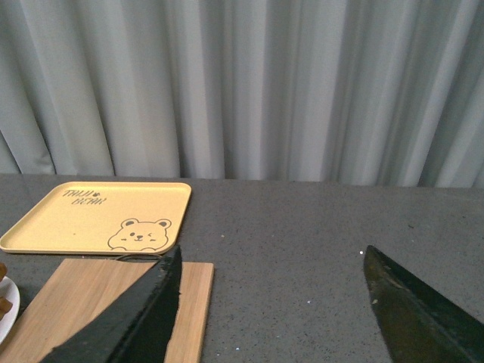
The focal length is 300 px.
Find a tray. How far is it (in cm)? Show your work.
Position in the image: (85, 217)
Edge pixels: (24, 217), (182, 219)
Size in the image = sqrt((182 - 24)^2 + (219 - 217)^2) = 158 px
Physical size ≈ 31.4 cm
Distance = focal length * physical size / size in the image = 300 * 31.4 / 158 = 59.6 cm
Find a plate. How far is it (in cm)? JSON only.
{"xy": [9, 290], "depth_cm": 40.9}
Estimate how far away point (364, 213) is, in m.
0.607
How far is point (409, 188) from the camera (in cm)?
69.0
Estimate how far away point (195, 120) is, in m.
0.672
